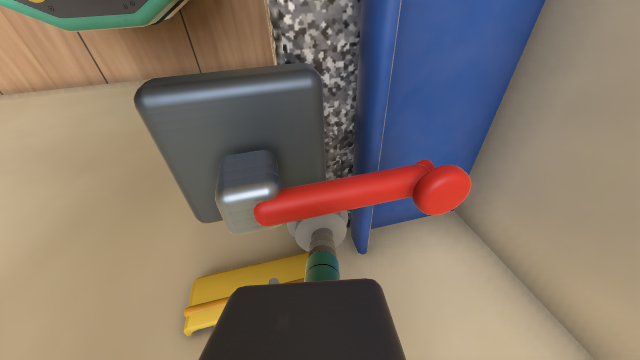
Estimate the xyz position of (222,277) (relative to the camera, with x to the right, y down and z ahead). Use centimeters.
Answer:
(-8.6, 8.6, 21.2)

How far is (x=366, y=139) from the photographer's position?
0.161 meters

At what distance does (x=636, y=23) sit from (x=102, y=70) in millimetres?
1051

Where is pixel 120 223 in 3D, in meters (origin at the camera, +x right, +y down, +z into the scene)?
(-0.235, 0.051, 0.282)

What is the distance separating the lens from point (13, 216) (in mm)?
299

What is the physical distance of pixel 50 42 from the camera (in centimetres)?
66.3

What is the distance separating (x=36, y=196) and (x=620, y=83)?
590mm

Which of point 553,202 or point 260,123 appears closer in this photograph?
point 260,123

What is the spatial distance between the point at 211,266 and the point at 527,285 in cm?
28.2

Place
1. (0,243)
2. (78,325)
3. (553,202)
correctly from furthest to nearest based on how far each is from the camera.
(0,243) > (78,325) > (553,202)

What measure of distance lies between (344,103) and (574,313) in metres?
0.222

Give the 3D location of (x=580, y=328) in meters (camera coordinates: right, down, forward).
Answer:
(0.183, 0.104, 0.168)

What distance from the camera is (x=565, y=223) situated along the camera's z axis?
166 mm

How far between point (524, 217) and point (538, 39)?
0.428ft

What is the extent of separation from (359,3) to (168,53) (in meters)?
0.830

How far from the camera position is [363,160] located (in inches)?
6.87

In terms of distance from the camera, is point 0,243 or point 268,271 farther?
point 0,243

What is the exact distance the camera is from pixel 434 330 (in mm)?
181

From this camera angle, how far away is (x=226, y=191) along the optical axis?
9.7 cm

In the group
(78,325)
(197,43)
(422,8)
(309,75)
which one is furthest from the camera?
(197,43)

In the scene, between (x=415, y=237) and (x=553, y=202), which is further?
(x=415, y=237)

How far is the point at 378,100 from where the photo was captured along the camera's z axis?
5.48 inches

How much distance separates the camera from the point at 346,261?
0.230 metres
